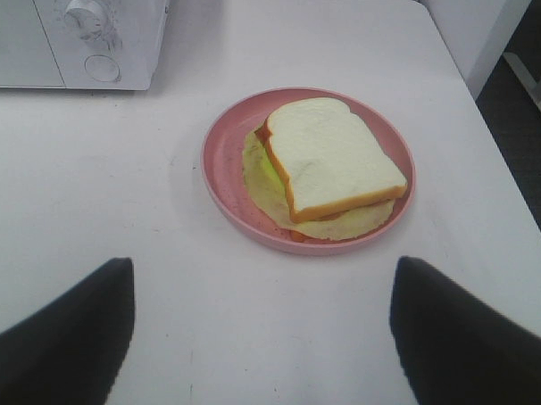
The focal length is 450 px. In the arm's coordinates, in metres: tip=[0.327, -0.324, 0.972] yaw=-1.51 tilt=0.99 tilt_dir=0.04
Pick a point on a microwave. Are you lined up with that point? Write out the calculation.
Microwave: at (77, 30)
Where the gripper would land if it went straight down: below the image
Offset right in the image ≈ -0.168 m
Offset up in the image ≈ 0.317 m
Image right, in the arm's axes = (cos(yaw), sin(yaw)) = (cos(-1.51), sin(-1.51)) = (0.061, -0.998)
Image up, in the arm's axes = (-sin(yaw), cos(yaw)) = (0.998, 0.061)
Move = offset right · image right + offset up · image up = -0.168 · (0.061, -0.998) + 0.317 · (0.998, 0.061) = (0.306, 0.187) m
Target = tip + move = (0.327, -0.324) + (0.306, 0.187) = (0.633, -0.137) m
Distance to move = √(0.306² + 0.187²) = 0.359 m
Lined up (within 0.02 m)? 0.359 ≥ 0.02, so no
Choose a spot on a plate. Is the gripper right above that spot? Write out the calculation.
Plate: at (225, 169)
Where the gripper would land if it went straight down: below the image
Offset right in the image ≈ -0.024 m
Offset up in the image ≈ 0.224 m
Image right, in the arm's axes = (cos(yaw), sin(yaw)) = (cos(-1.51), sin(-1.51)) = (0.061, -0.998)
Image up, in the arm's axes = (-sin(yaw), cos(yaw)) = (0.998, 0.061)
Move = offset right · image right + offset up · image up = -0.024 · (0.061, -0.998) + 0.224 · (0.998, 0.061) = (0.222, 0.038) m
Target = tip + move = (0.327, -0.324) + (0.222, 0.038) = (0.549, -0.286) m
Distance to move = √(0.222² + 0.038²) = 0.225 m
Lined up (within 0.02 m)? 0.225 ≥ 0.02, so no
